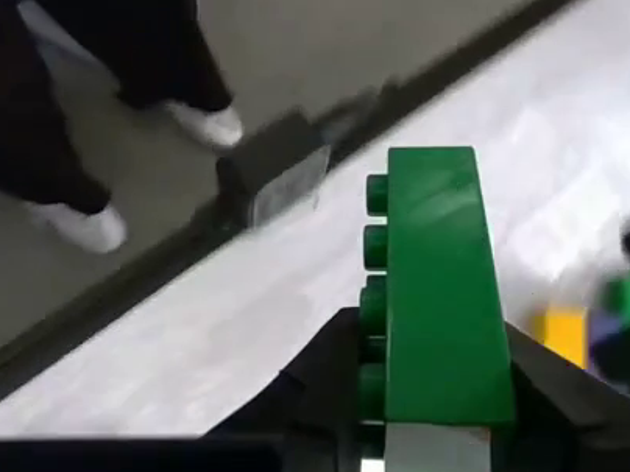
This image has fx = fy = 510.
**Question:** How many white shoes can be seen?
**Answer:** Two white shoes can be seen.

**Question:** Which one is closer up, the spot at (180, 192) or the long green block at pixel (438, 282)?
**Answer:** the long green block at pixel (438, 282)

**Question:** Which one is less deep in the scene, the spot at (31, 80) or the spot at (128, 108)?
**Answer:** the spot at (31, 80)

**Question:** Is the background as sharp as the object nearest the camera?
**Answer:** No, the background is blurred while the nearest object is fairly sharp.

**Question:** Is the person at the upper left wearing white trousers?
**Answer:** No, they're dark.

